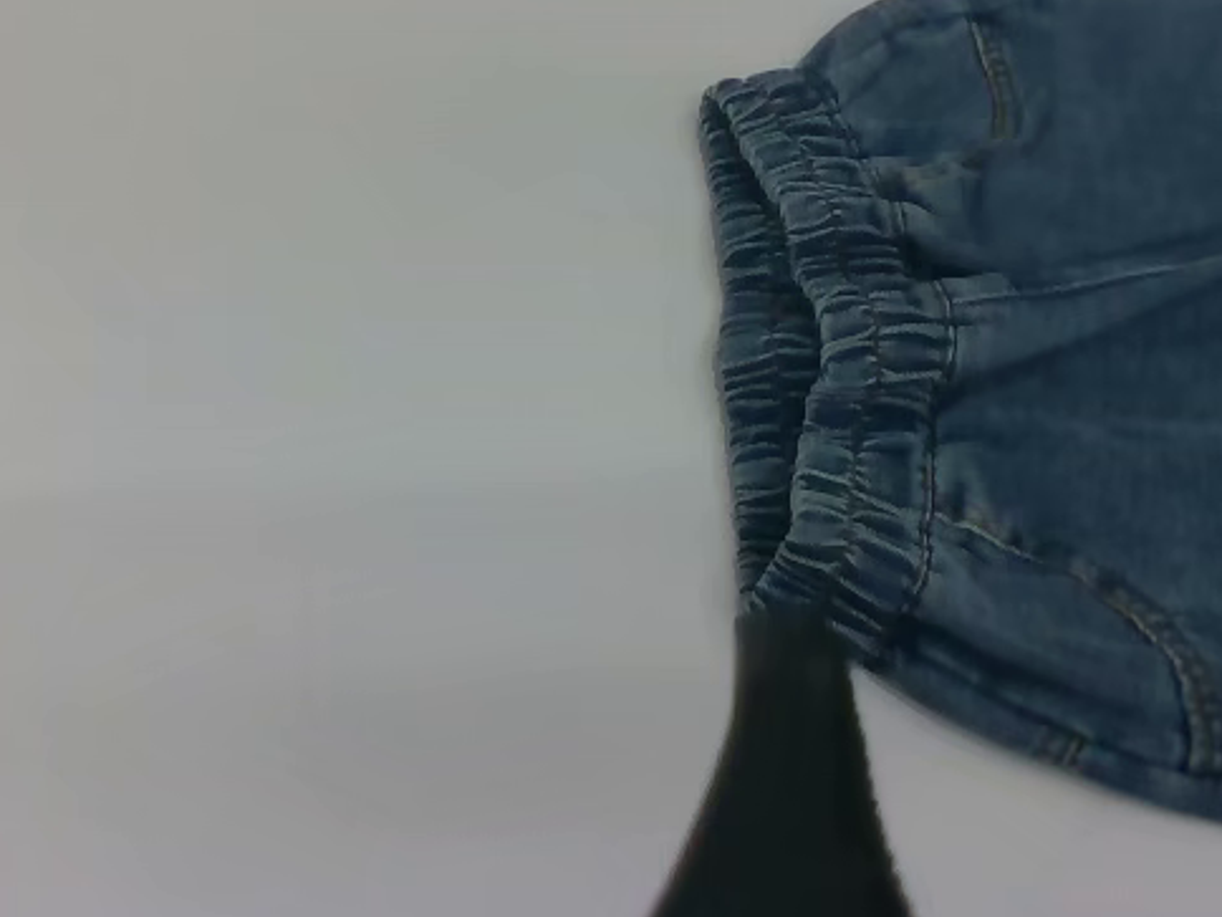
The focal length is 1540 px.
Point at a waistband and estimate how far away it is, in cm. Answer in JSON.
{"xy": [831, 387], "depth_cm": 49.5}
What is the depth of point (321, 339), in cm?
52.5
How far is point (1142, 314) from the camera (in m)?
0.514
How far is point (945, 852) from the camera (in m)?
0.432
